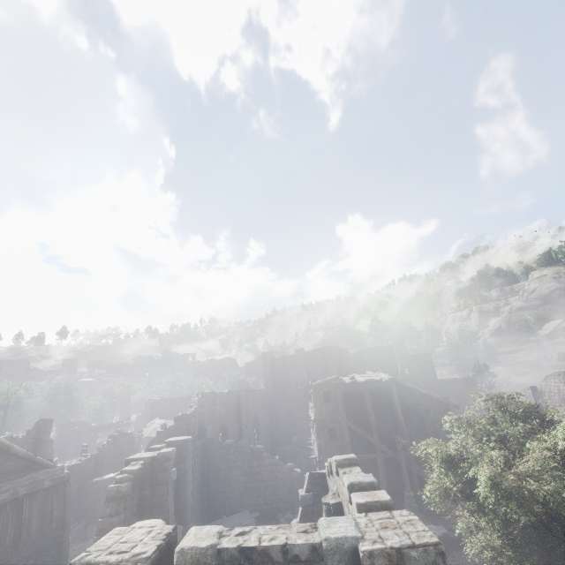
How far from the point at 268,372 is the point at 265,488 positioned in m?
19.5

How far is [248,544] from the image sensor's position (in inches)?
190

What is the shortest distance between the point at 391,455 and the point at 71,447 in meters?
41.9

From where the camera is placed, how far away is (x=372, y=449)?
78.2 feet

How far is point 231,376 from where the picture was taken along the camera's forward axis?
54.8 m

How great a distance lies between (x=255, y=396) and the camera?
34906mm

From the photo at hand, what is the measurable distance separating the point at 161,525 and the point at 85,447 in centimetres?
2839

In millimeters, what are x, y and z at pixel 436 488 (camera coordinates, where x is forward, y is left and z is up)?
(9789, -5338, -7143)

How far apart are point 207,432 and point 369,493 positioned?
64.7 feet

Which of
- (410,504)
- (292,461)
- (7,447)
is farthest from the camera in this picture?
(292,461)

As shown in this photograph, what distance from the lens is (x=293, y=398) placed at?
38.8m

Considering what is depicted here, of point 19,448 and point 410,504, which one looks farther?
point 410,504

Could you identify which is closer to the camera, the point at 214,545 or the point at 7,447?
the point at 214,545

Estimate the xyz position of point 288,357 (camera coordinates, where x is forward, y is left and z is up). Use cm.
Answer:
(4075, -83, -1089)

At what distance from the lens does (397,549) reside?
441 centimetres

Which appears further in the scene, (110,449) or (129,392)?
(129,392)

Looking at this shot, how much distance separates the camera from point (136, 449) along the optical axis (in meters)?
28.3

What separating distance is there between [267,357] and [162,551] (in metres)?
36.7

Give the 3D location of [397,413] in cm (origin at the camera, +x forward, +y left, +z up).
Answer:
(2292, -935, -1064)

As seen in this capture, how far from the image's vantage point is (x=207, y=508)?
2088 centimetres

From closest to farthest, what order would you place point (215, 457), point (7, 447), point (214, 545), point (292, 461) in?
point (214, 545), point (7, 447), point (215, 457), point (292, 461)

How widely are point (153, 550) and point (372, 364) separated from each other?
150 feet

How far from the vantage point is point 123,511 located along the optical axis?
11836 mm
